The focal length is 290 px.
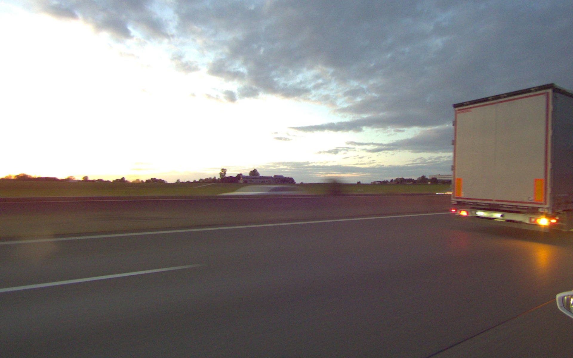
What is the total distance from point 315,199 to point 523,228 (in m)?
6.53

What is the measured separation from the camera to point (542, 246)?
7.00 m

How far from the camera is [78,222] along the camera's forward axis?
25.6ft

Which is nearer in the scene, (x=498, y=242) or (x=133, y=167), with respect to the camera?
(x=498, y=242)

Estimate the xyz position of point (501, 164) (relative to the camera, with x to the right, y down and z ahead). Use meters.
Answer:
(5.15, -0.40, 7.11)

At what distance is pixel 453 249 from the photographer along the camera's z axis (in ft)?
21.9

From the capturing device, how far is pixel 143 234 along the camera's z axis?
25.5ft

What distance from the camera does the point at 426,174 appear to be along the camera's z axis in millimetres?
8894

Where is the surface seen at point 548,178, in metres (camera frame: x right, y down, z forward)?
(6.66, -0.06, 7.54)

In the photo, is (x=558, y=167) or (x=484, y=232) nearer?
(x=558, y=167)

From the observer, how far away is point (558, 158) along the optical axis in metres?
7.81

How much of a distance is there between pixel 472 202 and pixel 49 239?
1052cm

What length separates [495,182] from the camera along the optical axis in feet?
20.7

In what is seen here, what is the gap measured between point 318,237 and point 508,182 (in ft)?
15.5

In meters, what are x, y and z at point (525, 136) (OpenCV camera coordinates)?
(5.49, -1.00, 6.80)

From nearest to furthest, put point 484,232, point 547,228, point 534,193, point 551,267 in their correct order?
point 551,267, point 534,193, point 547,228, point 484,232

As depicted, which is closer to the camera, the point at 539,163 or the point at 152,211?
the point at 539,163

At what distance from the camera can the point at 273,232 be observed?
8.35 metres

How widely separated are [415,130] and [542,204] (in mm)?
3564

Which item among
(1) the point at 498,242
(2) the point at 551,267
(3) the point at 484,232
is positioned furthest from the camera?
(3) the point at 484,232

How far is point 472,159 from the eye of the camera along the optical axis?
7688mm

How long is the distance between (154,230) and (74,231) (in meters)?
1.89

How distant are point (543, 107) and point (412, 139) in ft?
10.1
